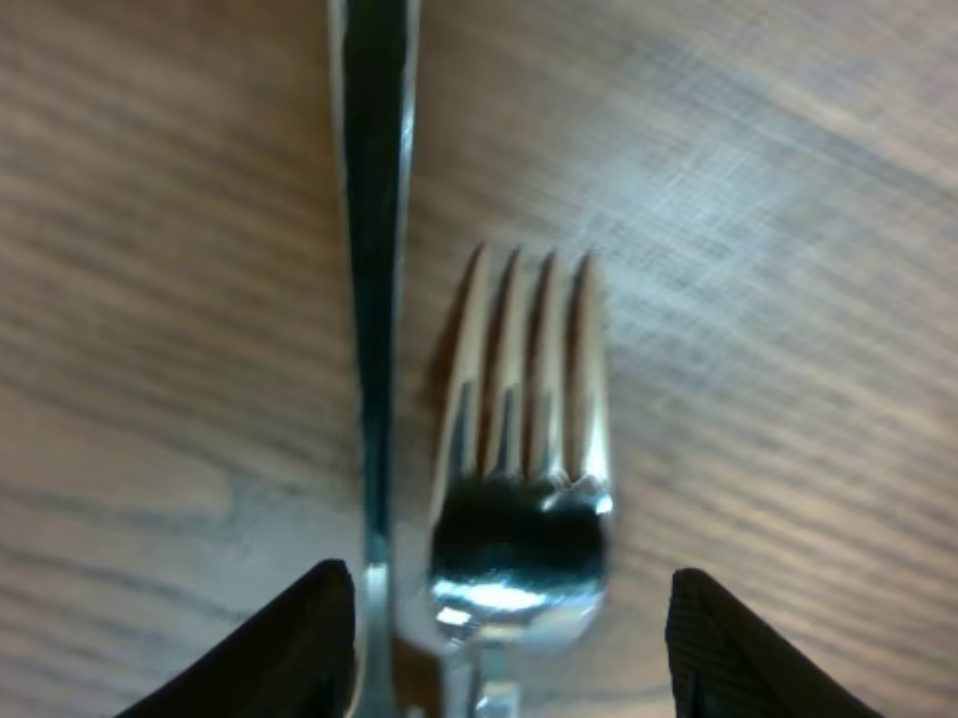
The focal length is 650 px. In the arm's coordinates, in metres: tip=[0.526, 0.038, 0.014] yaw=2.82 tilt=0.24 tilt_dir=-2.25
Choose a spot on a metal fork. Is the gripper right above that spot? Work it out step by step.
Metal fork: at (523, 499)
Going straight down, the gripper lands at: (502, 546)
Offset right in the image ≈ 0.004 m
Offset up in the image ≈ 0.008 m
Image right, in the arm's axes = (cos(yaw), sin(yaw)) = (cos(2.82), sin(2.82)) = (-0.949, 0.316)
Image up, in the arm's axes = (-sin(yaw), cos(yaw)) = (-0.316, -0.949)
Move = offset right × image right + offset up × image up = 0.004 × (-0.949, 0.316) + 0.008 × (-0.316, -0.949) = (-0.006, -0.006) m
Goal = tip + move = (0.526, 0.038) + (-0.006, -0.006) = (0.520, 0.032) m
Length of the move = √((-0.006)² + (-0.006)²) = 0.008 m
Lined up (within 0.02 m)? 0.008 < 0.02, so yes
